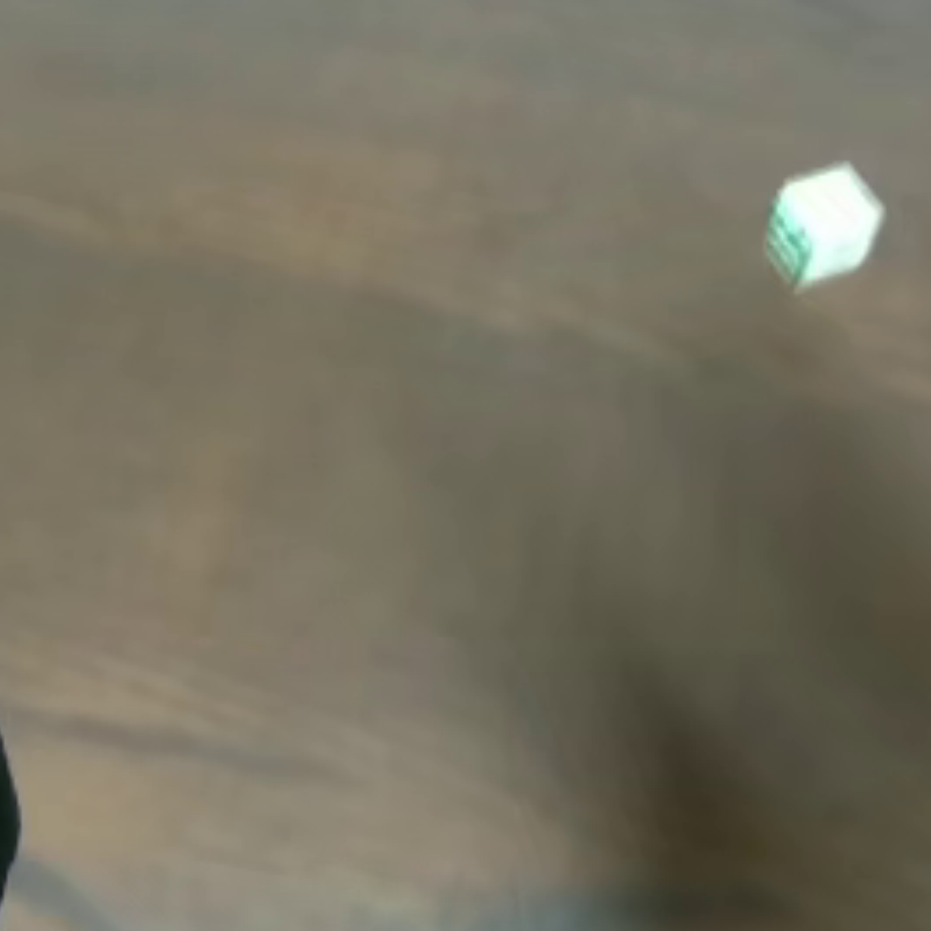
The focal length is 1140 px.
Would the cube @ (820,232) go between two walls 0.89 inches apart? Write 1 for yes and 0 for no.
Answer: 0
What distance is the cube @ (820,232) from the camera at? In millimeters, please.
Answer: Close to 440 millimeters.
